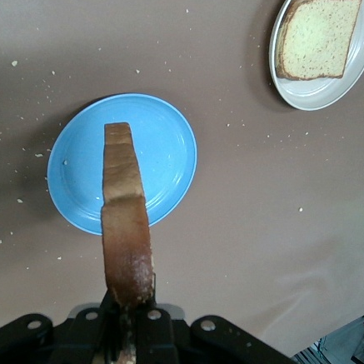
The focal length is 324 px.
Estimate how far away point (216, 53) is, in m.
0.419
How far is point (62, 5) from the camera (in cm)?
33.0
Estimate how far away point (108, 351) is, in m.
0.116
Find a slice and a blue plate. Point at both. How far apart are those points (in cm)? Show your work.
Slice: pixel (126, 218), depth ≈ 12.2 cm
Blue plate: pixel (171, 152), depth ≈ 44.6 cm
Gap in the image plane ≈ 5.4 cm
Depth gap = 44.6 - 12.2 = 32.4 cm
Distance = √(gap in the image plane² + depth gap²) = √(5.4² + 32.4²) = 32.8 cm
